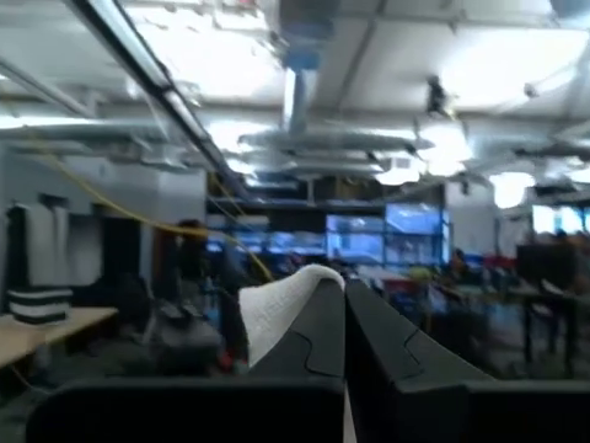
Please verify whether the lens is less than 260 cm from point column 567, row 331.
No

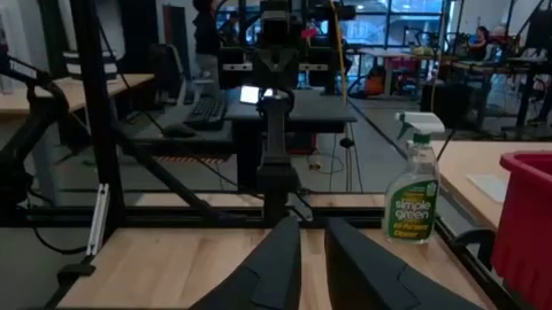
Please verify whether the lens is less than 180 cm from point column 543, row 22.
No

